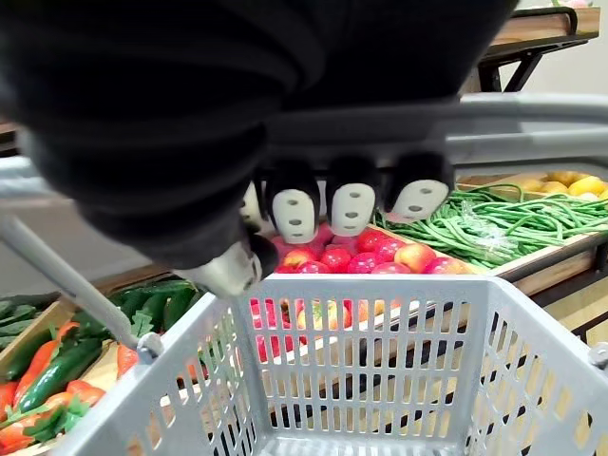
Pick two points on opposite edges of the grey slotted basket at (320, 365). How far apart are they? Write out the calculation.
Actual size ≈ 25.3 cm
Edges: (138, 365), (592, 365)
Size in the image = 592 - 138 = 454 px
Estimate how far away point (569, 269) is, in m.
0.556
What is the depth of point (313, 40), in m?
0.052
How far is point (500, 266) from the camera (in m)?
0.538
